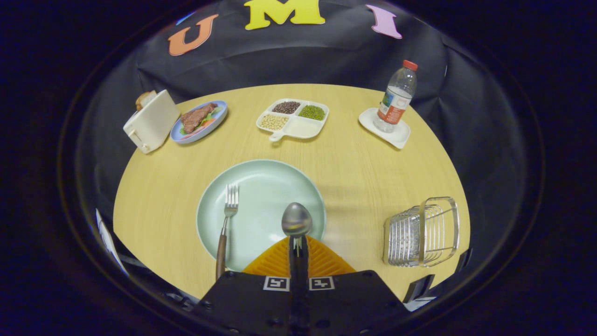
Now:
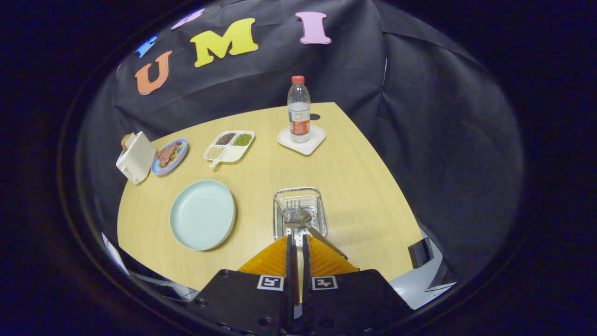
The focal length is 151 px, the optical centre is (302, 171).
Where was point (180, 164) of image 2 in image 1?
[215, 132]
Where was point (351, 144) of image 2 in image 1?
[428, 146]
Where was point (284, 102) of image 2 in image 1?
[344, 83]
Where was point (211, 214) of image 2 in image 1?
[276, 216]
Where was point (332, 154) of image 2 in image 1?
[417, 152]
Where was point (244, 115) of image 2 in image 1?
[301, 86]
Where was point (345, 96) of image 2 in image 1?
hidden
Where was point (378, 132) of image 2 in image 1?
hidden
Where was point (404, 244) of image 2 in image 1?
[458, 252]
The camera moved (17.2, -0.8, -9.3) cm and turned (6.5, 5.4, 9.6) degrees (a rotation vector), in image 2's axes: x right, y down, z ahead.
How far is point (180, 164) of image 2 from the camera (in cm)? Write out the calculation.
Same point in image 1: (215, 132)
Lens distortion: too large to triangulate
Estimated depth ~ 43.0 cm
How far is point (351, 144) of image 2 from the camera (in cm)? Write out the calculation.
Same point in image 1: (428, 146)
Lens distortion: too large to triangulate
Estimated depth ~ 46.2 cm
